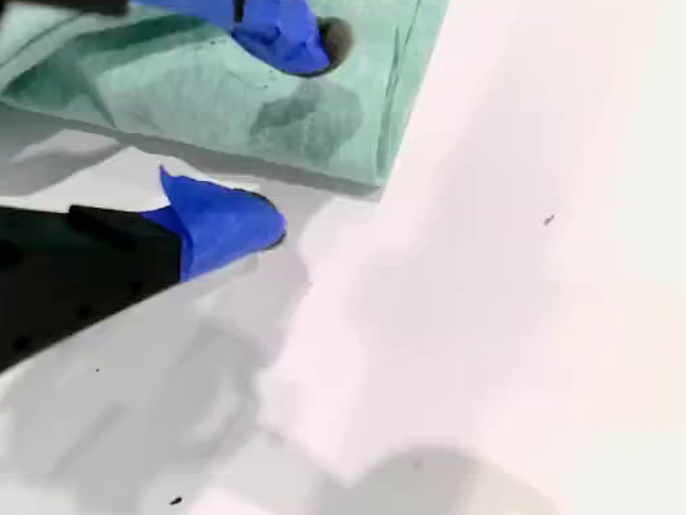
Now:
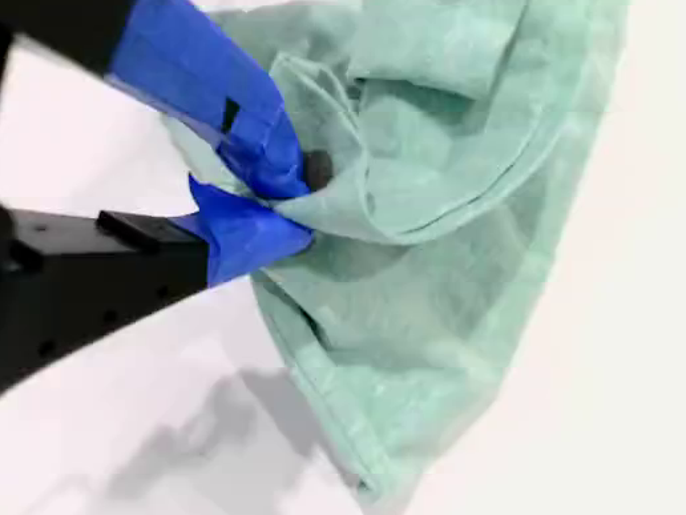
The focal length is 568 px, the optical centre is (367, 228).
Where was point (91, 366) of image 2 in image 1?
out of view
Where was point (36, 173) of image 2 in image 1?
out of view
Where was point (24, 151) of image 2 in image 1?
out of view
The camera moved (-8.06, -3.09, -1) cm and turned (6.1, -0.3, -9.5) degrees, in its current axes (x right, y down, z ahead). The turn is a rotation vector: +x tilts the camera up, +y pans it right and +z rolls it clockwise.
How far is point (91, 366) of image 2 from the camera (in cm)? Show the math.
Match in image 1: out of view, so can't triangulate
Depth by eye: about 22.3 cm
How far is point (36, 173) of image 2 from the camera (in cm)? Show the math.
Match in image 1: out of view, so can't triangulate
Depth by eye: about 27.4 cm
